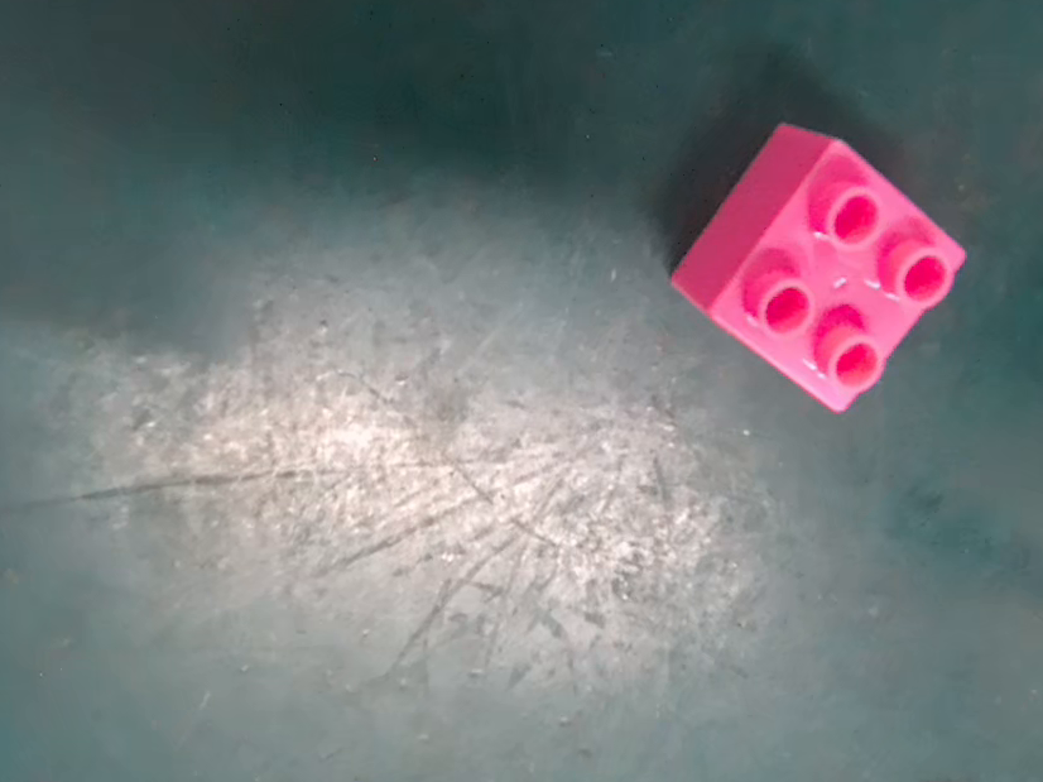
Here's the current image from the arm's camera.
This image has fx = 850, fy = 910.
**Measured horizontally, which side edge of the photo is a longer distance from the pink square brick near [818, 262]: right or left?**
Left

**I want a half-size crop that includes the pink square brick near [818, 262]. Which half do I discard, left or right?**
Left

